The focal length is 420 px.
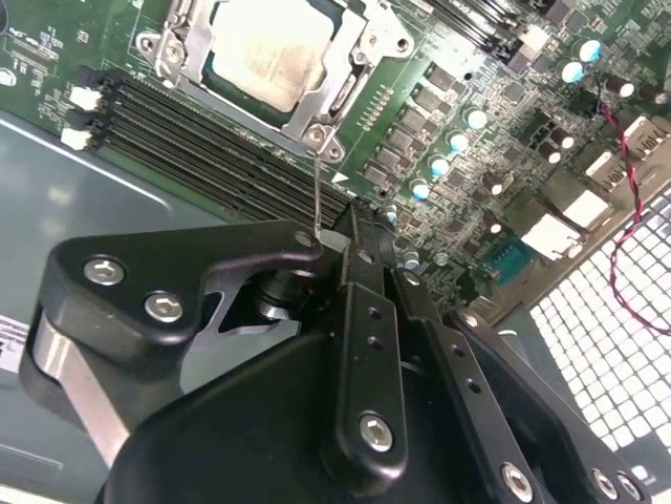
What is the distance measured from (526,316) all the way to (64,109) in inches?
9.58

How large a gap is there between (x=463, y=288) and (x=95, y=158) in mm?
203

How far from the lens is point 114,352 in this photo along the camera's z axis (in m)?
0.066

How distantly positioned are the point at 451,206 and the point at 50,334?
0.185 meters

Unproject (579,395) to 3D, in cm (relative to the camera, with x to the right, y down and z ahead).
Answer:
(9.6, 5.7, 16.1)

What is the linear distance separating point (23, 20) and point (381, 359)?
0.207 m

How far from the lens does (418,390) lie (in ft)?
0.280

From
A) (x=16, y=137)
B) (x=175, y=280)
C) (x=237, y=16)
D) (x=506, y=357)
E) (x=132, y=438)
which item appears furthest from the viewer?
(x=16, y=137)

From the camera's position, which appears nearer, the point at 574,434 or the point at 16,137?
the point at 574,434

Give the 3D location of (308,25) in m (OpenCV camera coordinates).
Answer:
(-0.010, -0.089, 0.165)

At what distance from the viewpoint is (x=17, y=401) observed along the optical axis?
0.833 ft

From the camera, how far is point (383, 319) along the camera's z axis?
0.299 feet

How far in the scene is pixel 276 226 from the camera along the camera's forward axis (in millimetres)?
109

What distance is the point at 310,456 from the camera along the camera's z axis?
6.2 cm

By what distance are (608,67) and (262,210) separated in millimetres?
171

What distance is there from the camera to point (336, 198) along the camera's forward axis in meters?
0.212

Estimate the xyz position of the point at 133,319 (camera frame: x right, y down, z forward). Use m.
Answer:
(-0.031, 0.011, 0.065)

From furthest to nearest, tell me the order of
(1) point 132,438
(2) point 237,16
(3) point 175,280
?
1. (2) point 237,16
2. (3) point 175,280
3. (1) point 132,438

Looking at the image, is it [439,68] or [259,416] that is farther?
[439,68]

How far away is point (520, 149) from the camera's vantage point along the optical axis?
7.75 inches

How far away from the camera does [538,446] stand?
8.9 cm

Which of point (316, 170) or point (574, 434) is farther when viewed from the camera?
point (316, 170)

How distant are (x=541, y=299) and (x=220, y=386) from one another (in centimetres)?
17.9
